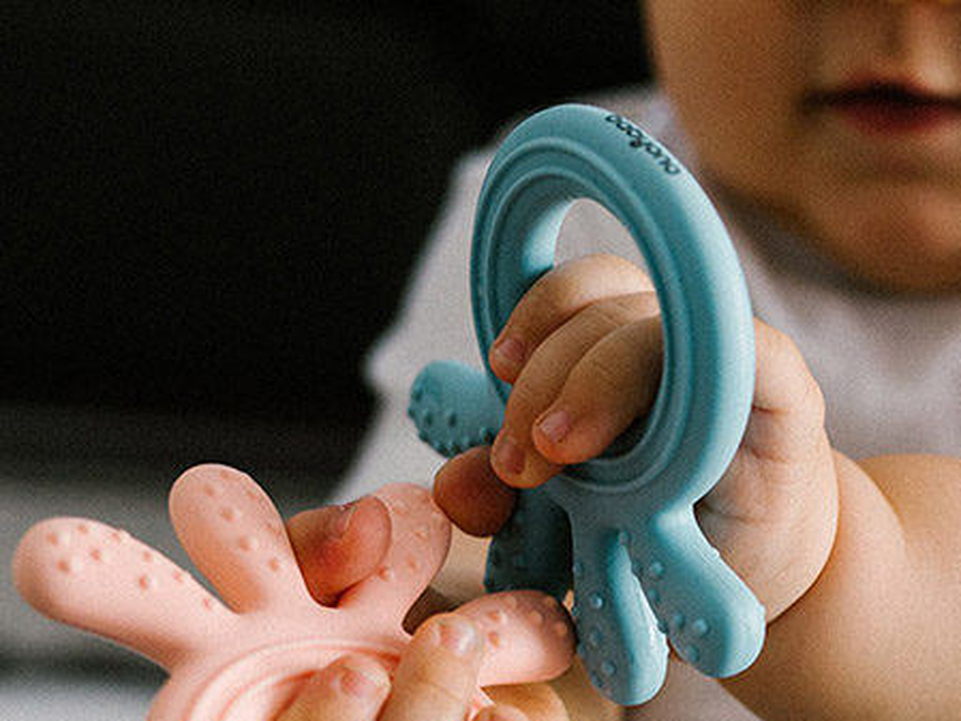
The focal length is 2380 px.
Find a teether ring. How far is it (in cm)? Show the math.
Position in the image: (668, 448)
Endpoints: (574, 105), (656, 692)
Size in the image = √((656 − 574)² + (692 − 105)²) = 593 px
Physical size ≈ 9.3 cm
Distance = focal length × physical size / size in the image = 2380 × 9.3 / 593 = 37.3 cm
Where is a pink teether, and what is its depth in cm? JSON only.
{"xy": [242, 704], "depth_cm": 36.8}
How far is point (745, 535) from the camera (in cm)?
39.2
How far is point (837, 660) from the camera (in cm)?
42.6
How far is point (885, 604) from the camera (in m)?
0.429
